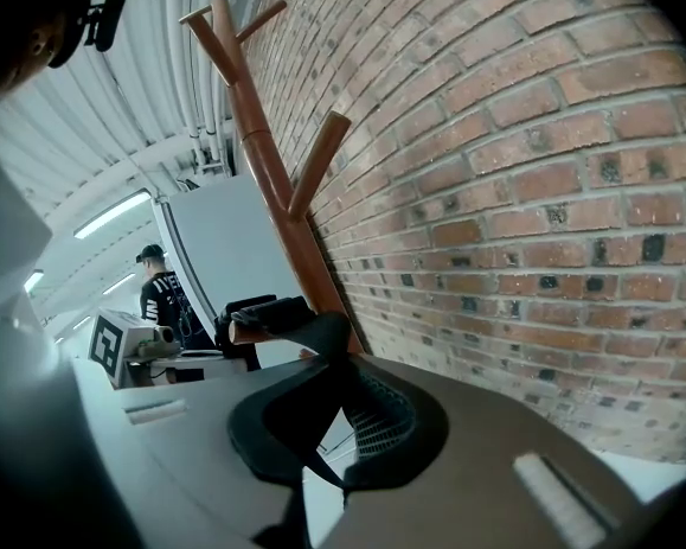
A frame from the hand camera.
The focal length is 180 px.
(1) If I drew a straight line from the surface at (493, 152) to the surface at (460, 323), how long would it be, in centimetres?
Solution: approx. 39.1 cm
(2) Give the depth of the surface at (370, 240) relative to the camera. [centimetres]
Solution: approx. 56.1 cm
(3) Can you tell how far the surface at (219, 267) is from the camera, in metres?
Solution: approx. 0.584 m
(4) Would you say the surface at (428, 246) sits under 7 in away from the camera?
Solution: no
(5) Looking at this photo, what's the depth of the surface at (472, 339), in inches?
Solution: approx. 15.5 in
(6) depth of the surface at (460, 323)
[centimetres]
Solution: approx. 40.6 cm
